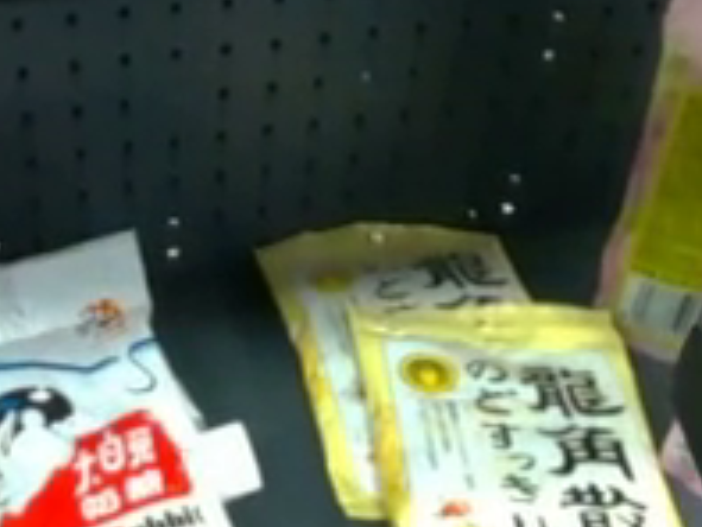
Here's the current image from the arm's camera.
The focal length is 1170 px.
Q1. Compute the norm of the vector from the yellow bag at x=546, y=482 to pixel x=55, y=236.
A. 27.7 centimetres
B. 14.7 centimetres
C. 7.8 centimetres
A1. A

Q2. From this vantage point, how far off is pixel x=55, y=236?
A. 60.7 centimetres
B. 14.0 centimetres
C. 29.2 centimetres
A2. A

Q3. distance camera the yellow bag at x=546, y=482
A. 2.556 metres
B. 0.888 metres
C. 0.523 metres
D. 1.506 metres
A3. C

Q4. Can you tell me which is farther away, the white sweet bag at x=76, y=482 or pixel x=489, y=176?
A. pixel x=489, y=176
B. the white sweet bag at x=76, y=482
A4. A

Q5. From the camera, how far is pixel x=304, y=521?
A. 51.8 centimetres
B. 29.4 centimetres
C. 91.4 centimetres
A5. A

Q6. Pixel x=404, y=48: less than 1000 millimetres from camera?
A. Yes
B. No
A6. A

